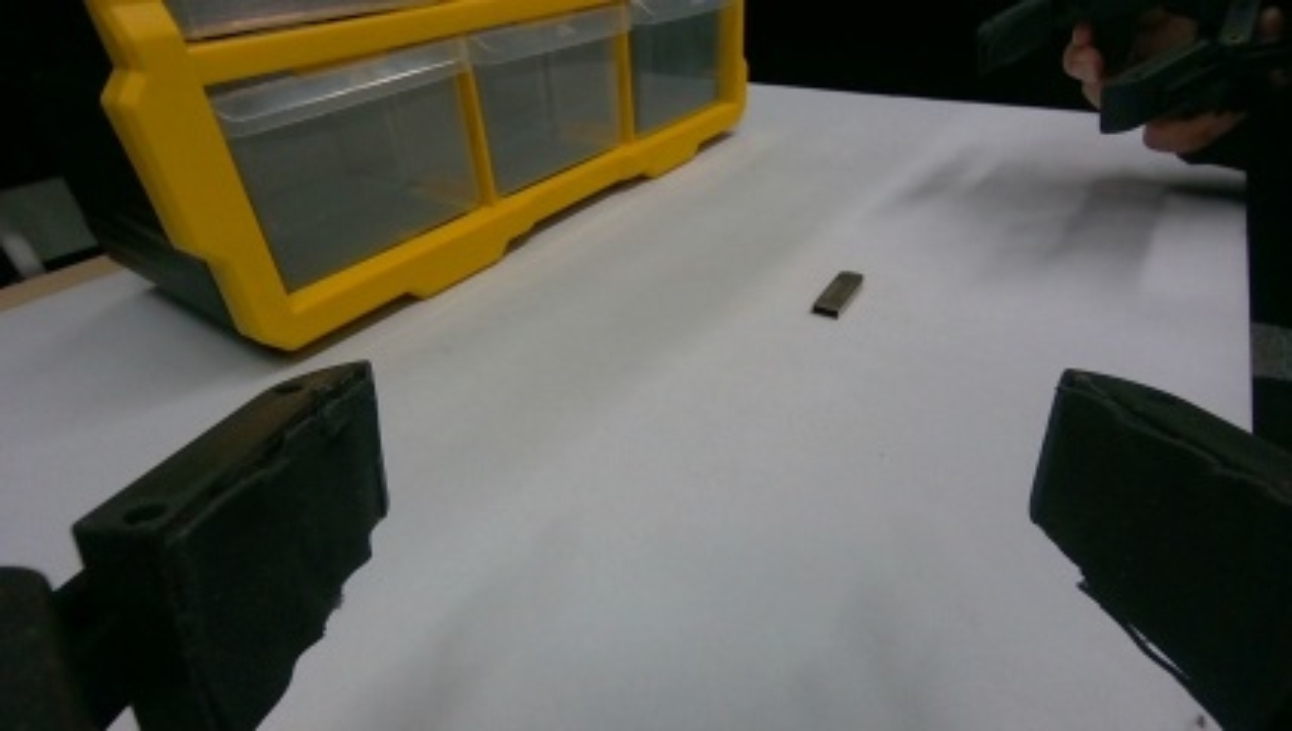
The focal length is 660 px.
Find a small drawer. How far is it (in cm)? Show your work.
Location: (348, 132)
Edge pixels: (335, 69), (381, 252)
Span in pixels = √((381 - 335)² + (252 - 69)²) = 189 px
True span ≈ 7.8 cm
Distance = focal length × true span / span in pixels = 660 × 7.8 / 189 = 27.2 cm
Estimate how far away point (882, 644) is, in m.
0.160
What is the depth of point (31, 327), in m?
0.313
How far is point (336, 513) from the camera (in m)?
0.078
